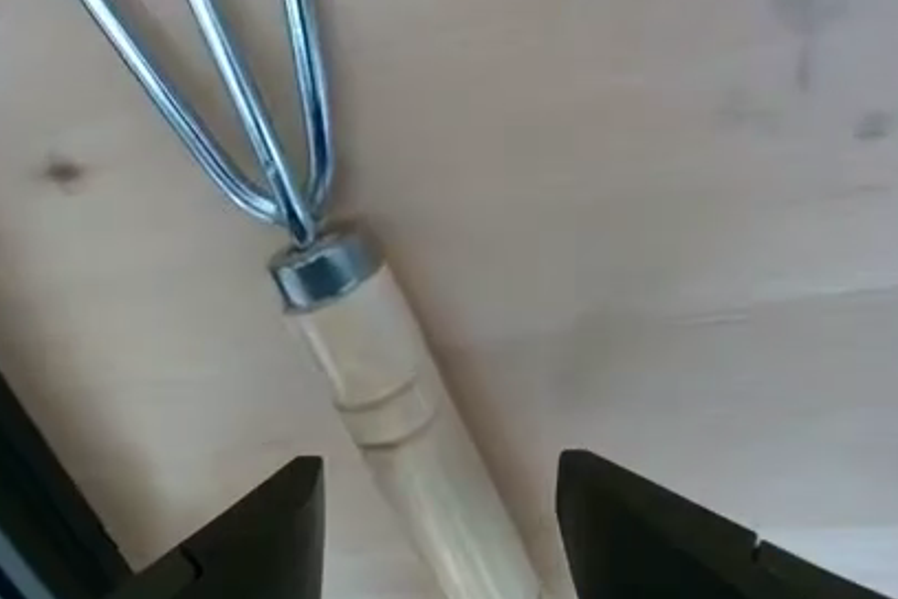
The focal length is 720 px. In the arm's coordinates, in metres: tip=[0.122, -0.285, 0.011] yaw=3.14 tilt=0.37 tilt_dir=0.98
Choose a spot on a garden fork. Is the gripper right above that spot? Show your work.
Garden fork: pixel (397, 467)
Going straight down, the gripper lands at: (436, 469)
Error right in the image: about -0.005 m
Error up in the image: about 0.000 m
Image right, in the arm's axes = (cos(yaw), sin(yaw)) = (cos(3.14), sin(3.14)) = (-1.000, 0.002)
Image up, in the arm's axes = (-sin(yaw), cos(yaw)) = (-0.002, -1.000)
Move = error right * image right + error up * image up = -0.005 * (-1.000, 0.002) + 0.000 * (-0.002, -1.000) = (0.005, 0.000) m
New position = tip + move = (0.122, -0.285) + (0.005, 0.000) = (0.127, -0.285) m
Length of the move = sqrt(0.005^2 + 0.000^2) = 0.005 m
Lined up (within 0.02 m)? 0.005 < 0.02, so yes
